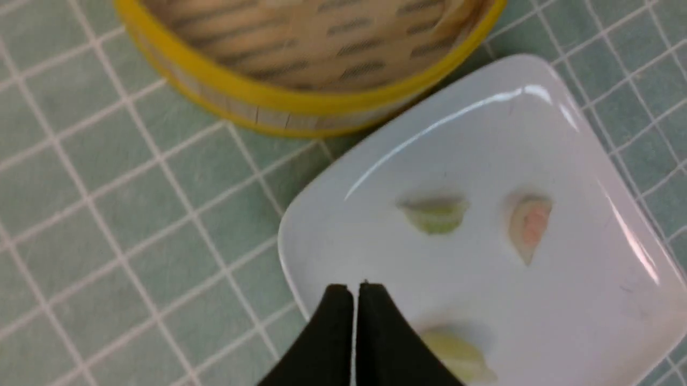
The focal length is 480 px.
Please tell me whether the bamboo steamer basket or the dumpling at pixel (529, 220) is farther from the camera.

The dumpling

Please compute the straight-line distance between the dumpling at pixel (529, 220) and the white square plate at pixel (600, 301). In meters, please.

0.081 m

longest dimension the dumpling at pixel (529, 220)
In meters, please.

0.043 m

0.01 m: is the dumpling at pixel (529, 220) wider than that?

Yes

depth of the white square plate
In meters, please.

0.354 m

